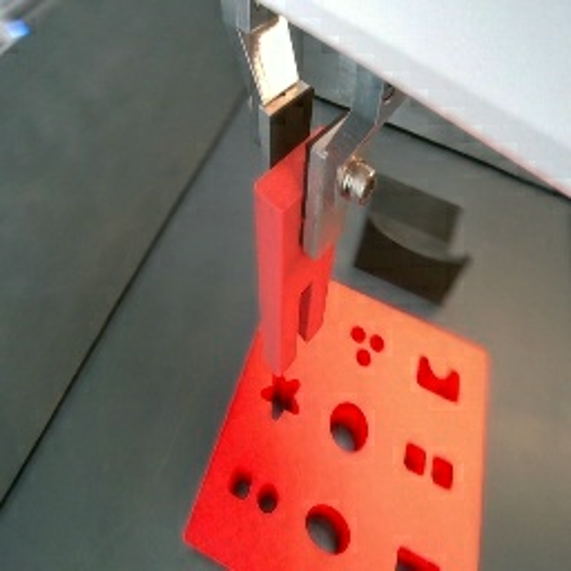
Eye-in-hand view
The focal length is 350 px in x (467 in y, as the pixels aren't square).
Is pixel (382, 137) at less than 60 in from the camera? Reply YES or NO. YES.
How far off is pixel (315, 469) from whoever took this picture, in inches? 12.0
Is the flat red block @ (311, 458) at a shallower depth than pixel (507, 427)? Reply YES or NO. YES.
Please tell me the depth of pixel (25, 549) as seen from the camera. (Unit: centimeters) 31.1
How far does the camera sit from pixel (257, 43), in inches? 4.5
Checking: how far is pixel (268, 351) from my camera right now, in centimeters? 19.2
